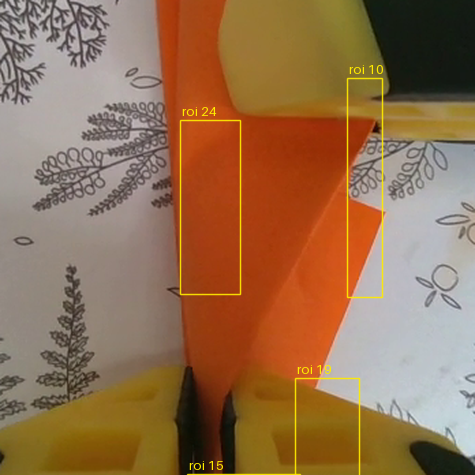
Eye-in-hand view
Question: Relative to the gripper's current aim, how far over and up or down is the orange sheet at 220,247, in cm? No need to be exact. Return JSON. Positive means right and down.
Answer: {"right_cm": 0, "down_cm": -2}

